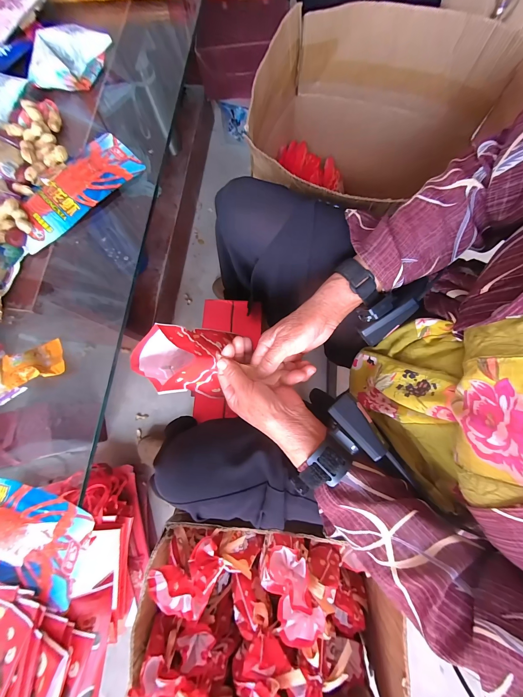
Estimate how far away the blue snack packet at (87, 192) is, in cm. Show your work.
Edges: (23, 246), (137, 156)
Real span ≈ 19.9 cm
Span in the image = √((137 − 23)² + (246 − 156)²) = 145 px
Focal length ≈ 260 px
Depth = focal length × real span ÷ span in the image = 260 × 19.9 ÷ 145 = 35.7 cm
